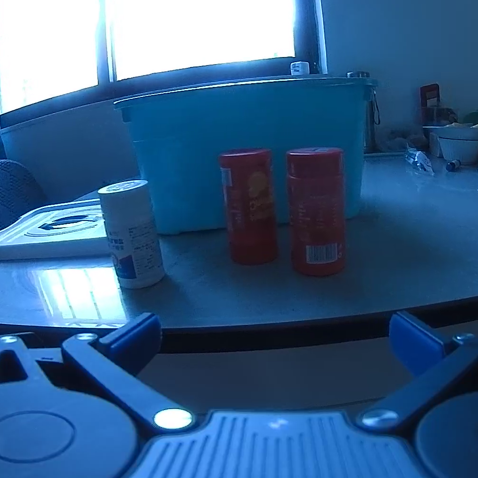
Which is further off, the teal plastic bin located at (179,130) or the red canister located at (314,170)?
teal plastic bin
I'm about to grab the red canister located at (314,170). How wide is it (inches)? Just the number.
1.8
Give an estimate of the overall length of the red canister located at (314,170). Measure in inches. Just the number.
4.2
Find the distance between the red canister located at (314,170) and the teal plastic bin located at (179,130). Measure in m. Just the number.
0.181
